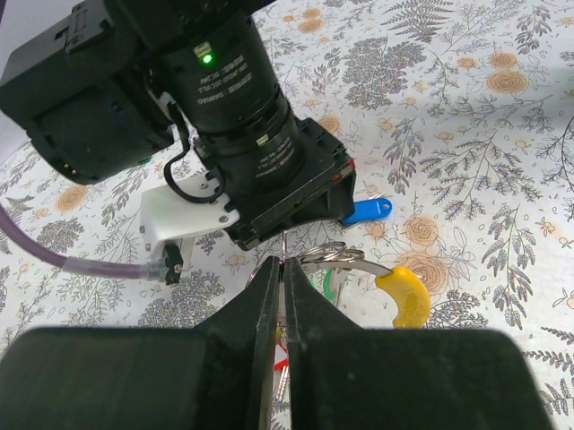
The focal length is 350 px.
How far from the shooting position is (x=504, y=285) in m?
0.261

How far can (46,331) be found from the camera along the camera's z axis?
0.112ft

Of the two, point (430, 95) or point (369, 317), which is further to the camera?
point (430, 95)

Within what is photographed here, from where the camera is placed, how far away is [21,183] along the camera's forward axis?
0.472 meters

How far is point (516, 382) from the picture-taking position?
0.031 meters

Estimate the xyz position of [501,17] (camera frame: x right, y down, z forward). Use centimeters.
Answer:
(27.8, -26.5, 45.1)

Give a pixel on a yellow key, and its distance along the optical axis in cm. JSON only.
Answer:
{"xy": [407, 297], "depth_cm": 17.6}

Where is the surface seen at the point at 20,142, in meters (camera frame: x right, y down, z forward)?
(-0.415, -0.118, 0.532)

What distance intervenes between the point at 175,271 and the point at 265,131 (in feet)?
0.374

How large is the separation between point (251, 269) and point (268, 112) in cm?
16.5

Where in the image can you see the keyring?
[284, 244]

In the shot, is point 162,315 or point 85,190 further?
point 85,190

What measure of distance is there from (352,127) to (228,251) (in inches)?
7.70

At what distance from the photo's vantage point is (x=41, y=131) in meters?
0.161

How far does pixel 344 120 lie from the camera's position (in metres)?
0.403

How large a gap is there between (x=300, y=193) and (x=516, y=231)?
0.621 feet

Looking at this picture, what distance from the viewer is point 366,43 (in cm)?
48.4

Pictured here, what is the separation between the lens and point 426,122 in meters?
0.374

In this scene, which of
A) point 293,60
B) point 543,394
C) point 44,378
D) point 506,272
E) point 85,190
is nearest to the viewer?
point 44,378
